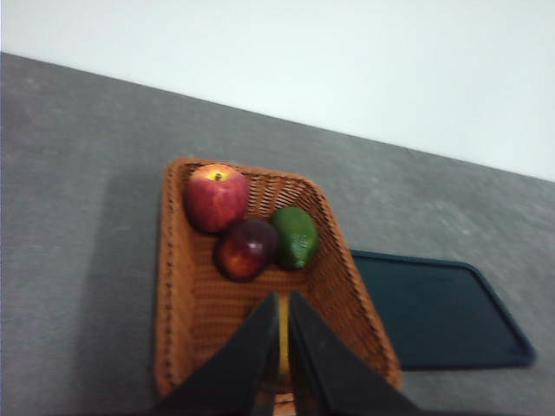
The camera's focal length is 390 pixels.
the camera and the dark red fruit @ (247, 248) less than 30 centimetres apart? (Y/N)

N.

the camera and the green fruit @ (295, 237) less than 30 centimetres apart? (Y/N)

N.

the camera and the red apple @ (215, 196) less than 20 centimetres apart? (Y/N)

N.

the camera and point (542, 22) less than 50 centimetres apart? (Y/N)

N.

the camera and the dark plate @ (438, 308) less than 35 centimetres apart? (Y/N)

N.

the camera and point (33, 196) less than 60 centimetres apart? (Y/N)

Y.

